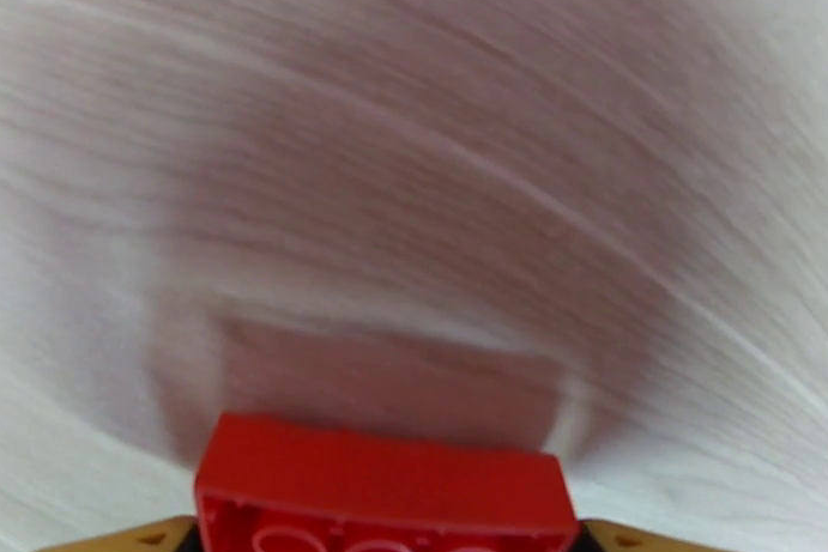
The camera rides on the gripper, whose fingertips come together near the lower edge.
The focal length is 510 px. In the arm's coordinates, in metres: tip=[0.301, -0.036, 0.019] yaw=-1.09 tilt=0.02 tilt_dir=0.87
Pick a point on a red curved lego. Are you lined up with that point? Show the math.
Red curved lego: at (343, 516)
Spot straight below the gripper: (397, 548)
Offset right in the picture ~ -0.009 m
Offset up in the picture ~ 0.023 m
Picture right, in the arm's axes = (cos(yaw), sin(yaw)) = (cos(-1.09), sin(-1.09)) = (0.462, -0.887)
Picture up, in the arm's axes = (-sin(yaw), cos(yaw)) = (0.887, 0.462)
Move = offset right * picture right + offset up * picture up = -0.009 * (0.462, -0.887) + 0.023 * (0.887, 0.462) = (0.016, 0.019) m
Target = tip + move = (0.301, -0.036) + (0.016, 0.019) = (0.317, -0.017) m
Length of the move = sqrt(0.016**2 + 0.019**2) = 0.025 m
Lined up (within 0.02 m)? 0.025 >= 0.02, so no
